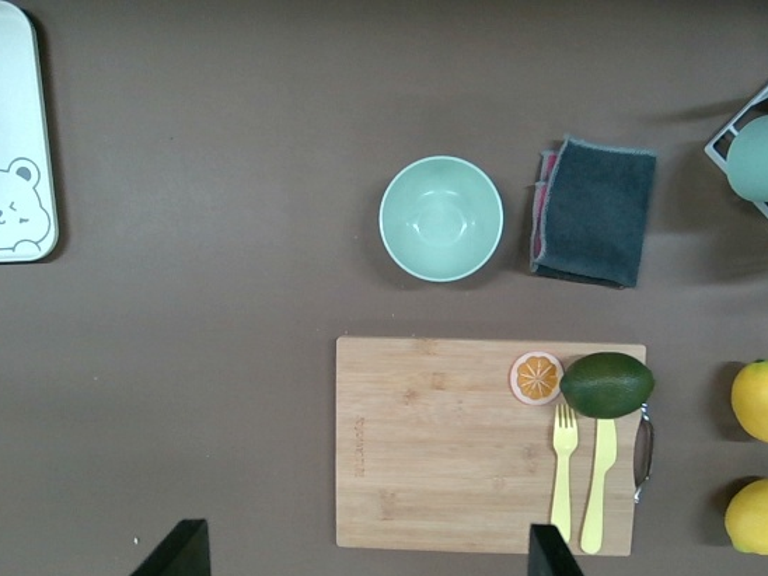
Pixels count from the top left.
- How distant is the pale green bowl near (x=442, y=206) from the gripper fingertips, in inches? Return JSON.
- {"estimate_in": 17.6}
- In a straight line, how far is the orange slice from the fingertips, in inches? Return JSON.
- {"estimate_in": 17.2}
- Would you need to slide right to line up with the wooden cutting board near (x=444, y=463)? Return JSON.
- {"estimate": true}
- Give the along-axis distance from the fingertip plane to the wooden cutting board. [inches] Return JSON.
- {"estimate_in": 16.5}
